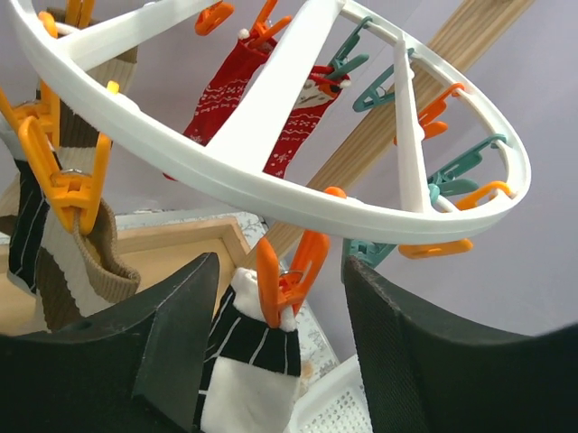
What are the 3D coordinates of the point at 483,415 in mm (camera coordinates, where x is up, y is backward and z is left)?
(-27, -49, -28)

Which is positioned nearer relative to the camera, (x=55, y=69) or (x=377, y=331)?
(x=377, y=331)

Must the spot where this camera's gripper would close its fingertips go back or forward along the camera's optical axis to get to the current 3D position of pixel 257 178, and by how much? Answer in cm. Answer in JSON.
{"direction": "back", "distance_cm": 3.1}

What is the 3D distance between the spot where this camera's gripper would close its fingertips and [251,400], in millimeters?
68

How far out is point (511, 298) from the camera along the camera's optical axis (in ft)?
1.574

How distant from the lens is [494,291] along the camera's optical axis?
19.51 inches

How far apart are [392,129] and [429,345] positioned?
0.360m

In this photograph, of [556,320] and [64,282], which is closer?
[64,282]

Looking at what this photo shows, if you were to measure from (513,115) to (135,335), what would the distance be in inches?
21.04

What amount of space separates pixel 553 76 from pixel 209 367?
19.93 inches

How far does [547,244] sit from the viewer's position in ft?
1.456

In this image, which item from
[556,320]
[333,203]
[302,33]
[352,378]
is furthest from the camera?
[352,378]

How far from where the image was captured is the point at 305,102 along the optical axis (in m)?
0.385

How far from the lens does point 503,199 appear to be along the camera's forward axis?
7.27 inches

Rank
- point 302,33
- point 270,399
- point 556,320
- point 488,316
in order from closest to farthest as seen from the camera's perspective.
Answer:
point 270,399, point 302,33, point 556,320, point 488,316

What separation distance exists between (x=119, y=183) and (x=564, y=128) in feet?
2.083

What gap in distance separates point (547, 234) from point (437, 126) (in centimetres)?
26.9

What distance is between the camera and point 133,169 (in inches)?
22.92

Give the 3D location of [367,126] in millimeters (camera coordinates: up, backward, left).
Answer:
(107, -406, -98)

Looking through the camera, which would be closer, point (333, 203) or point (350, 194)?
point (333, 203)

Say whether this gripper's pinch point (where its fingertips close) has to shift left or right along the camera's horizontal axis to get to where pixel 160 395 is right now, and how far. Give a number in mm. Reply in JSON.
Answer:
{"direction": "left", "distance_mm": 27}

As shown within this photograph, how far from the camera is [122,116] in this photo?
0.121 metres

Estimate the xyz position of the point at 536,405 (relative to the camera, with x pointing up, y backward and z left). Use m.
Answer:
(-0.021, -0.039, -0.028)

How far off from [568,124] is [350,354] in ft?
1.624

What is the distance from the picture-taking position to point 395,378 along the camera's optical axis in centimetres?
7.8

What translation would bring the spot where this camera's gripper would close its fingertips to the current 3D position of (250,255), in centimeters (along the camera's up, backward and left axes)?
(-4.4, -46.0, 5.2)

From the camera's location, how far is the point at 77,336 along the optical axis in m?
0.066
